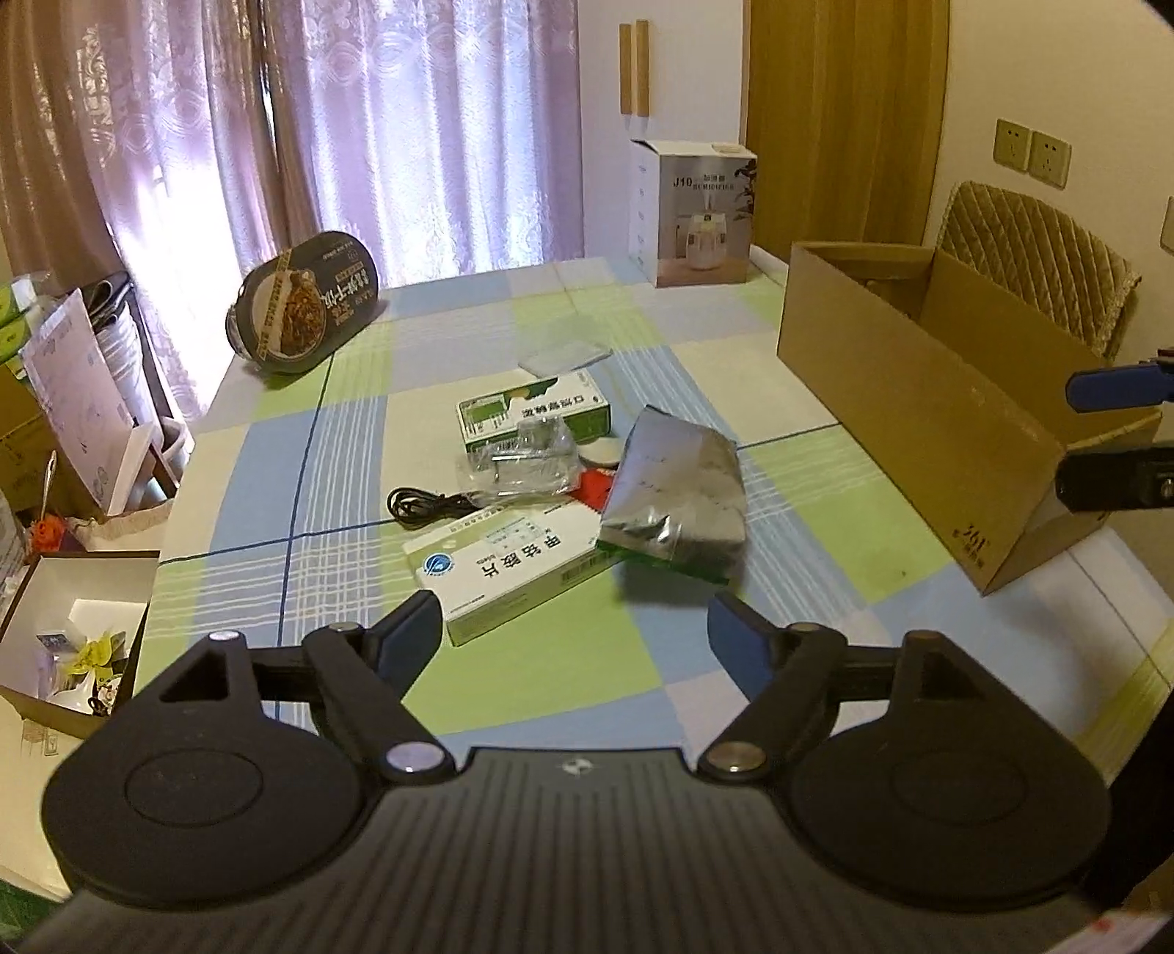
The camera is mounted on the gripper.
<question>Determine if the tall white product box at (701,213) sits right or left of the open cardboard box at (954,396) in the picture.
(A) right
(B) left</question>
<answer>(B)</answer>
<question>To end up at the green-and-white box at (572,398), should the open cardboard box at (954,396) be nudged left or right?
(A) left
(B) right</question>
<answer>(A)</answer>
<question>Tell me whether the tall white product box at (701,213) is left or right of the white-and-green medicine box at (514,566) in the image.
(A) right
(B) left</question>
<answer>(A)</answer>
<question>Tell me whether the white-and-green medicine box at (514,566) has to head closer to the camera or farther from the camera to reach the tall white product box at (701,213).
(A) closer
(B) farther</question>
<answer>(B)</answer>
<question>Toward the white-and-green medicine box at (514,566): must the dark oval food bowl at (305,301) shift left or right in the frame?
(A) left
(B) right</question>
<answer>(B)</answer>
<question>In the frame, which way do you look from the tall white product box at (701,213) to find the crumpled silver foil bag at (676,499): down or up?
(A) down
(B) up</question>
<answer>(A)</answer>
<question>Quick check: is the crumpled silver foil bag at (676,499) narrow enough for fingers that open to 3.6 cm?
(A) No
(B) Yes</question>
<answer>(A)</answer>
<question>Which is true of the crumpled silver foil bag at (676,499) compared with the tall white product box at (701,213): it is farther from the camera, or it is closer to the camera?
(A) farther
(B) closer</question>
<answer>(B)</answer>
